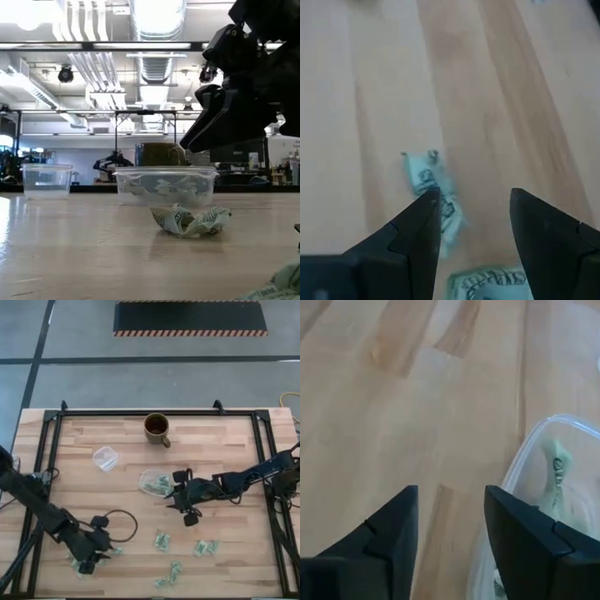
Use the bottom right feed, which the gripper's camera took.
The gripper tips — how far from the bin at (592, 507) (millimetres)? No need to be exact. about 155 millimeters
